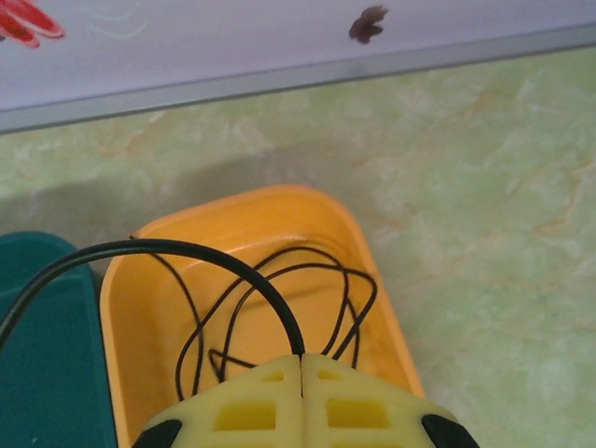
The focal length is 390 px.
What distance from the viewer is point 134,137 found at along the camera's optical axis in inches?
13.46

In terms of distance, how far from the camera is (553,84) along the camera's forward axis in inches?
13.99

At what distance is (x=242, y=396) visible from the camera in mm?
72

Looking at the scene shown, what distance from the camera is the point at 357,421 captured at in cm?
7.3

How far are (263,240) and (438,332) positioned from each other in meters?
0.146

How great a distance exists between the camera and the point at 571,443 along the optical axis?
26.2 cm

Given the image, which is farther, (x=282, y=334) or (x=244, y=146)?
(x=244, y=146)

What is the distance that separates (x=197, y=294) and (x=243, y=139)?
13.8 cm

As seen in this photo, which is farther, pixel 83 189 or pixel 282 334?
pixel 83 189

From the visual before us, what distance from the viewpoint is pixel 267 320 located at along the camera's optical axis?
0.286 m

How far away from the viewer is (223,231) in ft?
0.903

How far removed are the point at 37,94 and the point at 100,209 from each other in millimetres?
143

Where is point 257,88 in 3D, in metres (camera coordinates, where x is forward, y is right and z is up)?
(0.364, -0.038, 0.127)

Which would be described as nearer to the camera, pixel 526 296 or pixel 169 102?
pixel 526 296

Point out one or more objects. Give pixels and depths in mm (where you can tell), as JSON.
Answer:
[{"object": "orange bin", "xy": [271, 199], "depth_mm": 257}, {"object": "black cable", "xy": [221, 265]}]

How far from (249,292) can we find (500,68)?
306 mm

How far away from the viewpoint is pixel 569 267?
0.300m

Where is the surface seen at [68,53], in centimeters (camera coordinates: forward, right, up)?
(32.5, -19.5, 14.5)
